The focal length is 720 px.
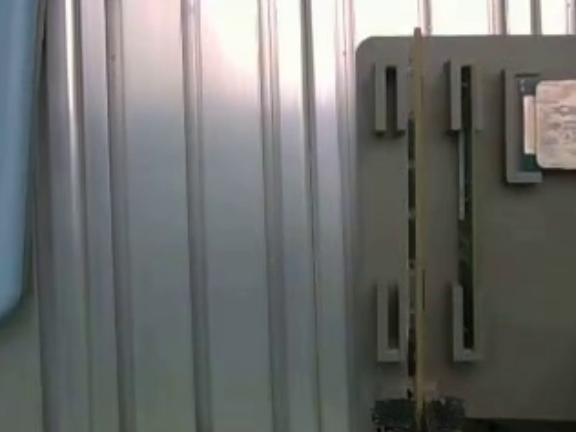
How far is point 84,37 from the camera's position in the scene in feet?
1.23

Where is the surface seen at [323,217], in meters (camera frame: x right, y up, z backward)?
(0.019, -0.001, -0.368)

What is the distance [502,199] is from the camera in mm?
350

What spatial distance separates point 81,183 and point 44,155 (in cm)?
2.4

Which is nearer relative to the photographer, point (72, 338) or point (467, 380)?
point (467, 380)

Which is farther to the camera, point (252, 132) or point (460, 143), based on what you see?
point (252, 132)

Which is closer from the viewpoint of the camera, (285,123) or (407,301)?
(407,301)

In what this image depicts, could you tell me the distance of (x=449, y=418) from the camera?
0.459 feet

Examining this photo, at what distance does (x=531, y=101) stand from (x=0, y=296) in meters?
0.27

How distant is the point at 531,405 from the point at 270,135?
0.19 meters

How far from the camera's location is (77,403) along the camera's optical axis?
1.267 ft

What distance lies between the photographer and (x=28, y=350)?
388 millimetres

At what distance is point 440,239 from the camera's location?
35.5 centimetres

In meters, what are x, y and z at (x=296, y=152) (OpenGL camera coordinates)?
(0.005, 0.033, -0.368)

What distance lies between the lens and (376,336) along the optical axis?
0.36 meters

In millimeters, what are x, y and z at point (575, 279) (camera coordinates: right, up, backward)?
(144, -32, -349)

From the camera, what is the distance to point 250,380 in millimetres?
375

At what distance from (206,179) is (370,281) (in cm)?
9.8

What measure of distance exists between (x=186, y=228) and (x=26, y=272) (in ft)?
0.26

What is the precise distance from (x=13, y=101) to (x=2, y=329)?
0.12 m

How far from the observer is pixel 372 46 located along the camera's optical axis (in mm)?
356
